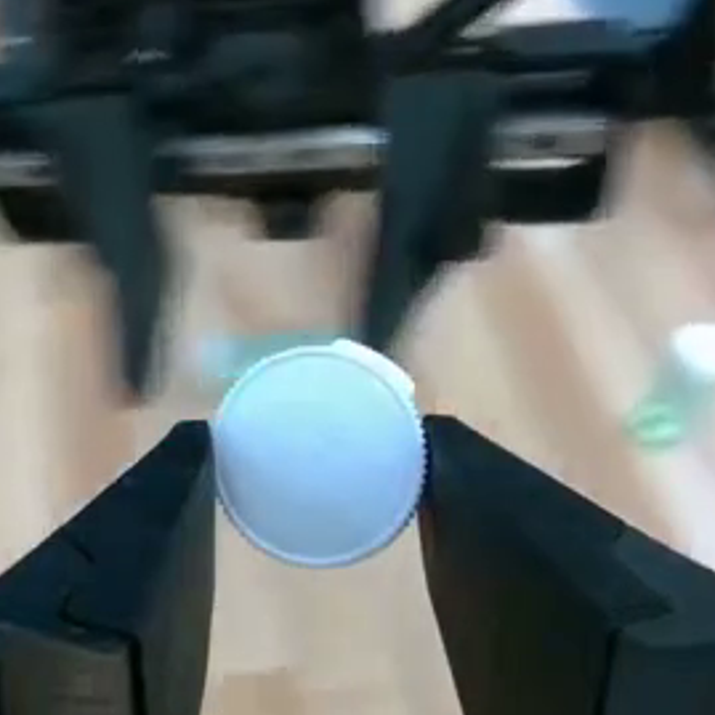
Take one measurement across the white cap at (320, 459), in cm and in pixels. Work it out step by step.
True size ≈ 2.5 cm
Endpoints: (304, 346), (335, 564)
Size in the image = √((335 − 304)² + (564 − 346)²) = 220 px
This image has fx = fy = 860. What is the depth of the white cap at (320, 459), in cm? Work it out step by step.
Distance = focal length × true size / size in the image = 860 × 2.5 / 220 = 9.8 cm
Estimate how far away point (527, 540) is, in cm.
7.3
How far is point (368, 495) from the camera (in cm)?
9.6
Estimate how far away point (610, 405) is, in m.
0.408
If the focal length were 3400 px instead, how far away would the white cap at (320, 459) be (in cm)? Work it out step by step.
Distance = focal length × true size / size in the image = 3400 × 2.5 / 220 = 38.6 cm
